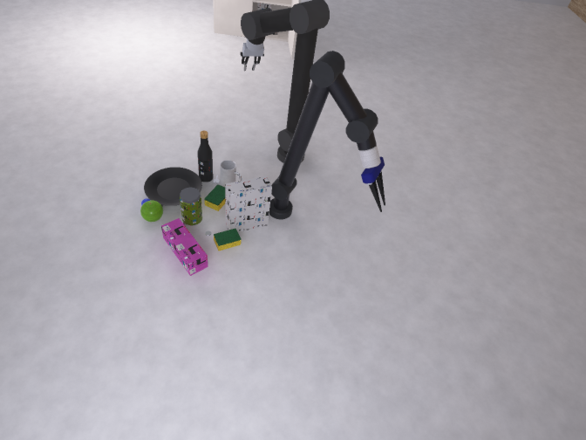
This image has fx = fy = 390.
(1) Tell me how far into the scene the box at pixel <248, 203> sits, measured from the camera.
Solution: ~1.40 meters.
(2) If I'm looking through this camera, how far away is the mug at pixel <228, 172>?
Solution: ~1.57 meters.
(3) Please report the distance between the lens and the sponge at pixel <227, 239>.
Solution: ~1.42 meters.
